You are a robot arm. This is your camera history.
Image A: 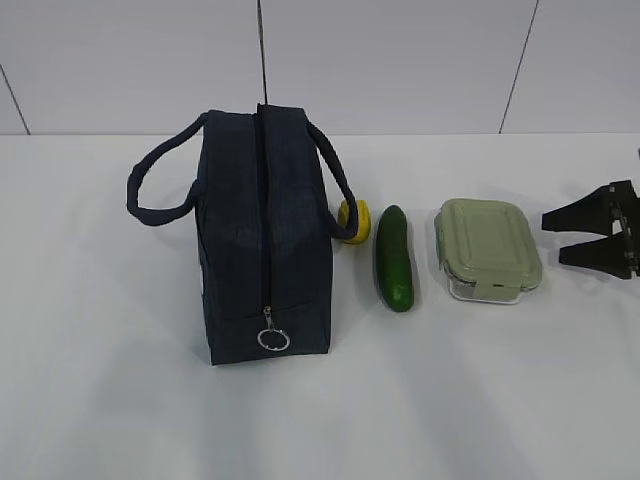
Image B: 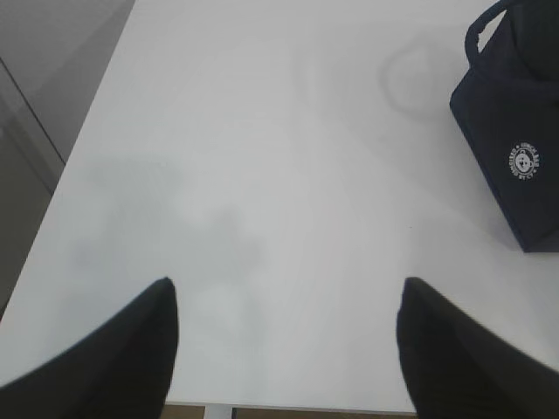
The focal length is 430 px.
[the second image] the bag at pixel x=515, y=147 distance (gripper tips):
30 cm
